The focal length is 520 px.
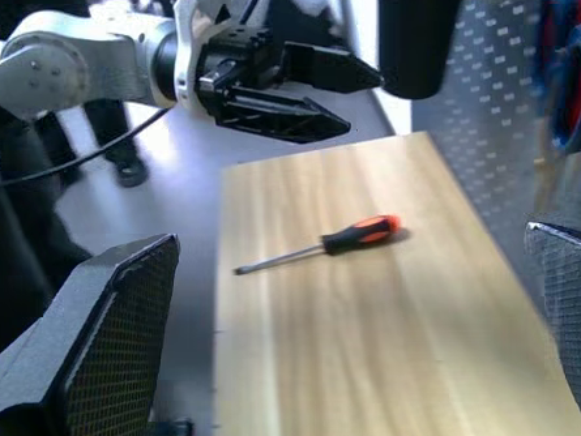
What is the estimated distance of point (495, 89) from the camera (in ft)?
1.441

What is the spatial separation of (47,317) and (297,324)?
1.370ft

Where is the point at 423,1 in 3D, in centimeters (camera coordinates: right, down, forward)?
(10.0, -16.2, 37.8)

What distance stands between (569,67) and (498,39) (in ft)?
0.532

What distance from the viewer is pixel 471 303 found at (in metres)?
0.457

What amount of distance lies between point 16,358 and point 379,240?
0.498 metres

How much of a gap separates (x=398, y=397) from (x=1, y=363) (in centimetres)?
37.6

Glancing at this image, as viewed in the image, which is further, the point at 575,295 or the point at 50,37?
the point at 50,37

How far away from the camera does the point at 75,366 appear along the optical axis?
63 millimetres

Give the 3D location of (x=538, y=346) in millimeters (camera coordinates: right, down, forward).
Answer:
(202, 105, 410)

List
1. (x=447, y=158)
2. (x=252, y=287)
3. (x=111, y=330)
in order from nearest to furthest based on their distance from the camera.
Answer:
(x=111, y=330), (x=252, y=287), (x=447, y=158)

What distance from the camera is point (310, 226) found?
0.586m

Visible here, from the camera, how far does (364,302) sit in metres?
0.481

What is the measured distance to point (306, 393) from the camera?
417mm

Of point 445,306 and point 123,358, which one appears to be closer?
point 123,358

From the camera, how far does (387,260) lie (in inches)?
20.43

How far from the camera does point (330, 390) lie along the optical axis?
41.4cm

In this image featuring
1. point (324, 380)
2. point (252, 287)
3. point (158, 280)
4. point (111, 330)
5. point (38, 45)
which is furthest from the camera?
point (252, 287)

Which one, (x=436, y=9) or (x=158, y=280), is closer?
(x=158, y=280)

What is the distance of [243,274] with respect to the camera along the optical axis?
54.2cm

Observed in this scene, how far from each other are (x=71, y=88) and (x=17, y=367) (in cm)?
34.5

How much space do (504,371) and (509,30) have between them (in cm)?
26.6

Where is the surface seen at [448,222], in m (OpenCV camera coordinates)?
(0.170, 0.005, 0.547)
